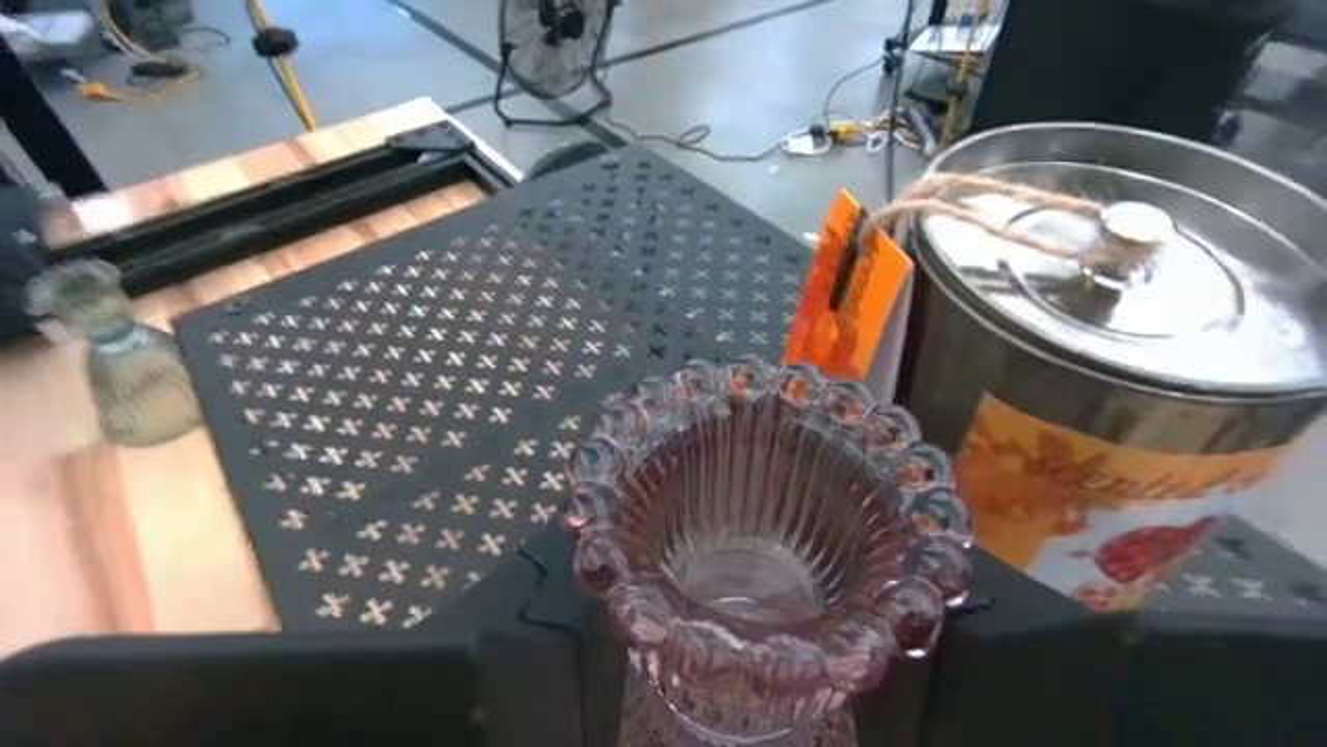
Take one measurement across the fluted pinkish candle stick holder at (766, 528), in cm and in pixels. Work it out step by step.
Real span: about 4.0 cm
Opposite edges: (573, 552), (965, 552)
Apparent span = 965 - 573 = 392 px
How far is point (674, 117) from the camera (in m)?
2.647
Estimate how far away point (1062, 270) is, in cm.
11.3
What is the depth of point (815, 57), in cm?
299.8
